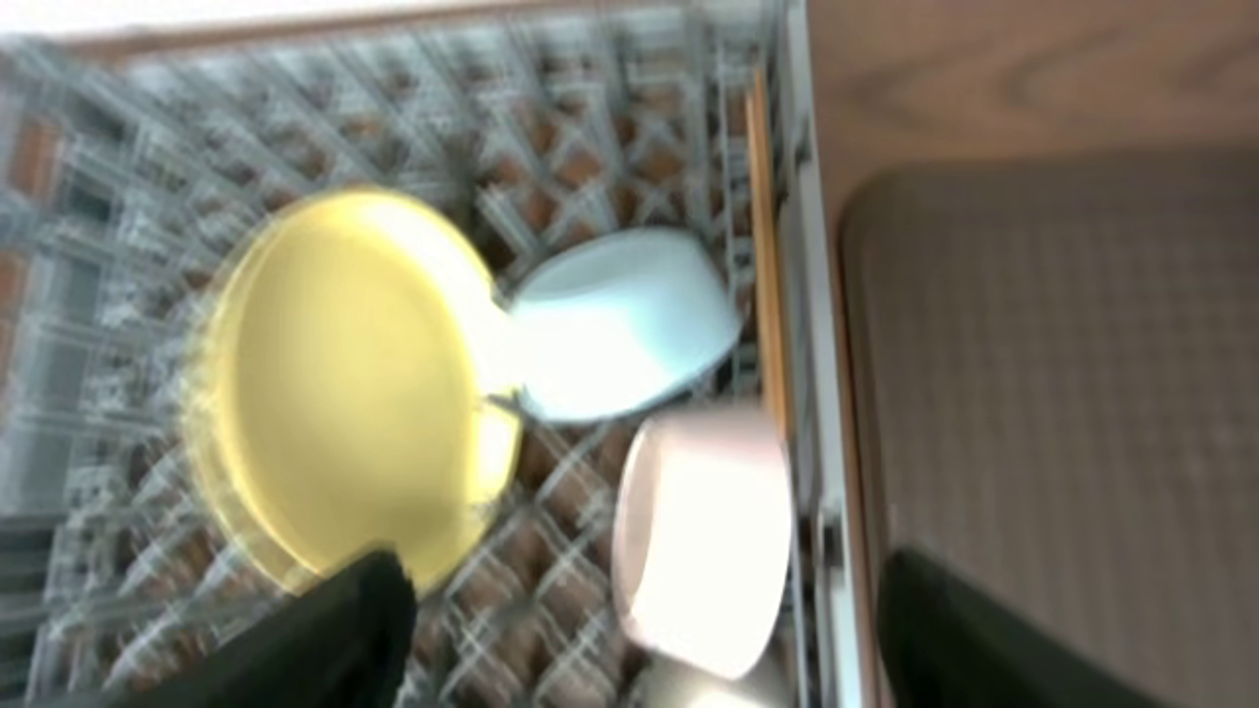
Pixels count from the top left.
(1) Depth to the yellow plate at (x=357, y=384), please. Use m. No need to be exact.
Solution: 0.30 meters
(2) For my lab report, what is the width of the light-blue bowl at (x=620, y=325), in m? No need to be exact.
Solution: 0.10 meters
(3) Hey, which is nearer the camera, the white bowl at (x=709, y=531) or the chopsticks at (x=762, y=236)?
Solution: the white bowl
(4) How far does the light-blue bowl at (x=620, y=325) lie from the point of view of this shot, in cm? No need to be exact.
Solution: 28 centimeters
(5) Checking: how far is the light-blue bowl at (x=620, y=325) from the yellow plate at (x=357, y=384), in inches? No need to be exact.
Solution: 5 inches
